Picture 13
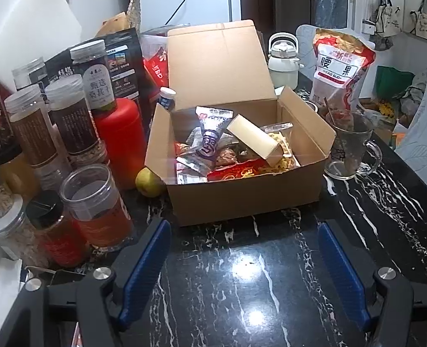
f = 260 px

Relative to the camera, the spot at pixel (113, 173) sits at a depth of 41 centimetres.
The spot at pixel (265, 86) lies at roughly 53 centimetres from the camera.
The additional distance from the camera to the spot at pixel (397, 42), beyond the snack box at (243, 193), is 131 centimetres.
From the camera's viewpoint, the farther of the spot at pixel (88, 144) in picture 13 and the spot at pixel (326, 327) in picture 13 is the spot at pixel (88, 144) in picture 13.
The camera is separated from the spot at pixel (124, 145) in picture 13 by 42 centimetres.
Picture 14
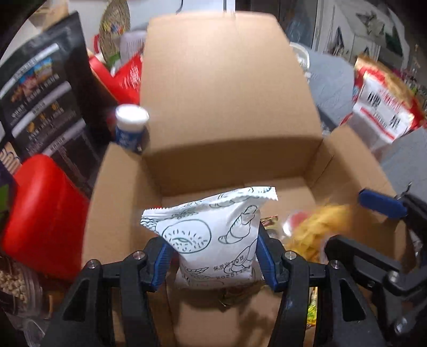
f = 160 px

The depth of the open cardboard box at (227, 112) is 17 centimetres.
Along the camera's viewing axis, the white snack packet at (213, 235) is 9 centimetres out.
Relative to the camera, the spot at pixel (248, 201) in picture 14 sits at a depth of 9 centimetres.
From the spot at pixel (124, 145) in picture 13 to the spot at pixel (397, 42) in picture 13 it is 248 centimetres.
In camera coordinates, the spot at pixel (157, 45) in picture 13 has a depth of 65 centimetres.
